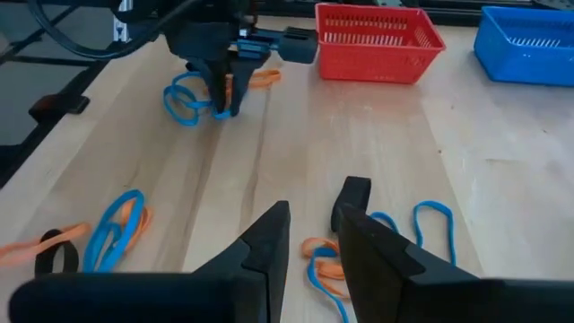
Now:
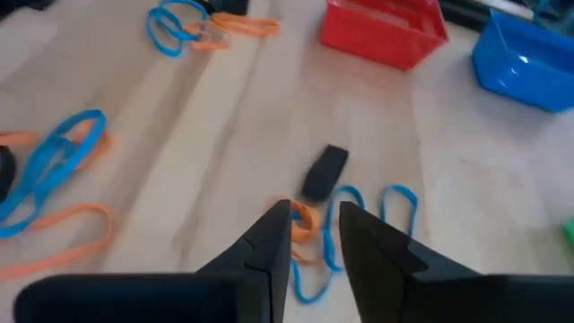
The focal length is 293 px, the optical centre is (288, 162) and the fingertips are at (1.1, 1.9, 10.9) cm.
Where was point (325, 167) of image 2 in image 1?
[347, 197]
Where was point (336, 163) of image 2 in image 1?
[360, 193]
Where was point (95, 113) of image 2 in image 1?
[134, 193]
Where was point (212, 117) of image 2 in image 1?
[236, 174]
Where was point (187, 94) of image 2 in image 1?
[211, 157]
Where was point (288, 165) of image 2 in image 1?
[314, 205]
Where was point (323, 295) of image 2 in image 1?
out of view
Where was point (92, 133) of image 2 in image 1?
[134, 212]
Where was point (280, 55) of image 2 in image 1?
[287, 99]
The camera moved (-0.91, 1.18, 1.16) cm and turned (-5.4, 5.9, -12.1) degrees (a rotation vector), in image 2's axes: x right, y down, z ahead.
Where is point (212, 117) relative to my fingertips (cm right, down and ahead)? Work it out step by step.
In image 1: (236, 174)
Lens distortion: small
Without the rotation = (236, 174) rotated by (5.4, -5.9, 12.1) degrees = (206, 132)
Shift in y = 132 - 117 = 15 px
Pixels from centre = 132 - 162 = -30 px
Depth = (focal length * move down - pixels from centre * move ahead) / shift = (293 * 1.18 - (-30) * 1.16) / 15 = (345.74 - (-34.8)) / 15 = 380.54 / 15 = 25.4 cm
Right of the camera = (x - centre x) * depth / focal length = (212 - 288) * 25.4 / 293 = -6.6 cm
Down from the camera = (y - centre y) * depth / focal length = (117 - 162) * 25.4 / 293 = -3.9 cm
From the fingertips = (right, down, depth) - fingertips = (-6.6, -3.9, 25.4) - (1.1, 1.9, 10.9) = (-7.7, -5.8, 14.5) cm
Between the fingers? no
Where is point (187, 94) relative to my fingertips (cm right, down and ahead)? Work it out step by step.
In image 1: (211, 157)
Lens distortion: small
Without the rotation = (211, 157) rotated by (5.4, -5.9, 12.1) degrees = (183, 109)
Shift in y = 109 - 94 = 15 px
Pixels from centre = 109 - 162 = -53 px
Depth = (focal length * move down - pixels from centre * move ahead) / shift = (293 * 1.18 - (-53) * 1.16) / 15 = (345.74 - (-61.48)) / 15 = 407.22 / 15 = 27.1 cm
Right of the camera: about -9.5 cm
Down from the camera: about -6.4 cm
From the fingertips = (right, down, depth) - fingertips = (-9.5, -6.4, 27.1) - (1.1, 1.9, 10.9) = (-10.6, -8.3, 16.2) cm
Between the fingers? no
